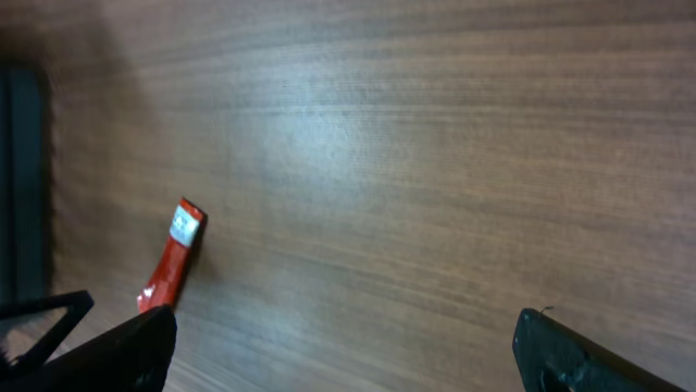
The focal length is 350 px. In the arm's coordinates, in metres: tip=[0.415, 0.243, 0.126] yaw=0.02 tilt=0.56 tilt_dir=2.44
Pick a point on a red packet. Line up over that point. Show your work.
Red packet: pixel (158, 294)
Going straight down, the gripper lands at: (438, 238)
Offset right in the picture ~ -0.243 m
Offset up in the picture ~ -0.071 m
Picture right, in the arm's axes = (cos(yaw), sin(yaw)) = (cos(0.02), sin(0.02)) = (1.000, 0.020)
Picture up, in the arm's axes = (-sin(yaw), cos(yaw)) = (-0.020, 1.000)
Move = offset right * picture right + offset up * picture up = -0.243 * (1.000, 0.020) + (-0.071) * (-0.020, 1.000) = (-0.242, -0.076) m
Target = tip + move = (0.415, 0.243) + (-0.242, -0.076) = (0.173, 0.167) m
Length of the move = sqrt((-0.242)**2 + (-0.076)**2) = 0.254 m
Already lined up (within 0.02 m)? 0.254 >= 0.02, so no
